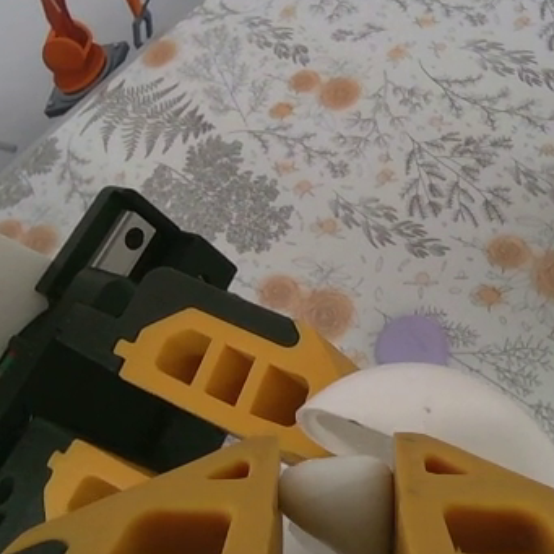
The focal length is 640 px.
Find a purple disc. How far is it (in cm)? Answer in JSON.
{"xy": [413, 337], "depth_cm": 42.5}
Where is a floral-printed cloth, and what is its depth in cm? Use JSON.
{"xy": [393, 116], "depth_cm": 55.9}
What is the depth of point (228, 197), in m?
0.554
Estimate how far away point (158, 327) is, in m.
0.137
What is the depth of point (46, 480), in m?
0.128
